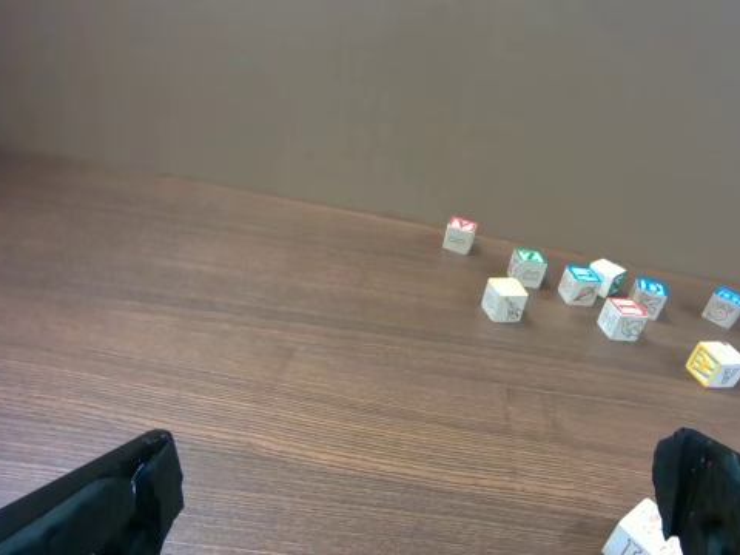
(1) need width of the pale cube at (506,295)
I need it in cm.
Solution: 4.0 cm
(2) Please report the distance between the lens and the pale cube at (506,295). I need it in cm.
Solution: 45.3 cm
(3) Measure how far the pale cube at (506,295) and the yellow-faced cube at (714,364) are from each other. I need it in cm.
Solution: 18.7 cm
